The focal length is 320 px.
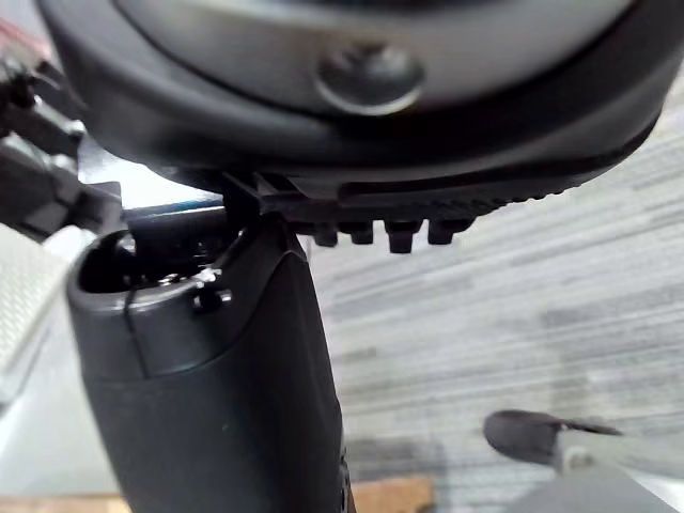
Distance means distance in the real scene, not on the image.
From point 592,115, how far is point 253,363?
0.076 m

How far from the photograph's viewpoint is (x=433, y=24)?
43 mm

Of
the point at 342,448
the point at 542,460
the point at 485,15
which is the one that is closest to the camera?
the point at 485,15

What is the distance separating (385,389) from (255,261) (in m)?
0.665

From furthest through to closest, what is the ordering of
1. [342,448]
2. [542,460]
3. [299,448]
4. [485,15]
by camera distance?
[542,460], [342,448], [299,448], [485,15]

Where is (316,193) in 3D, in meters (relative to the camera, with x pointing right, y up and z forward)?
(-0.007, 0.015, 0.073)

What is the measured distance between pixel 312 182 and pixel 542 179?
50mm

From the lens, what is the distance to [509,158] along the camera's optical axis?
63mm

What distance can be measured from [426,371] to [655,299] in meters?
0.396

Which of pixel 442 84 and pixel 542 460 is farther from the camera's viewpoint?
pixel 542 460

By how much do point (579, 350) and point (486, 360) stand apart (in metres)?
0.148

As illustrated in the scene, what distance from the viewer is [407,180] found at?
2.66 inches

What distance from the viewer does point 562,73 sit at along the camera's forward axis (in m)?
0.051

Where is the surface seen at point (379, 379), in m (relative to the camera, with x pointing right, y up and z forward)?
(0.065, -0.250, 0.678)

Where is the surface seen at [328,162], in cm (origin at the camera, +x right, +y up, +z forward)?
(-0.4, 1.9, 6.1)

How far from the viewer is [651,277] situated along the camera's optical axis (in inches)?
20.97

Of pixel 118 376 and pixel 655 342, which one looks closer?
pixel 118 376

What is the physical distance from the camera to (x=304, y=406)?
0.242 ft

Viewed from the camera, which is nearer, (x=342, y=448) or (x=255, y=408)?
(x=255, y=408)

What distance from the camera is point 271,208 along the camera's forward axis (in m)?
0.076

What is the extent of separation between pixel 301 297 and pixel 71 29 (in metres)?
0.060

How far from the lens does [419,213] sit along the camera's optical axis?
8.3 cm

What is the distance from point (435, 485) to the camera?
0.565 m
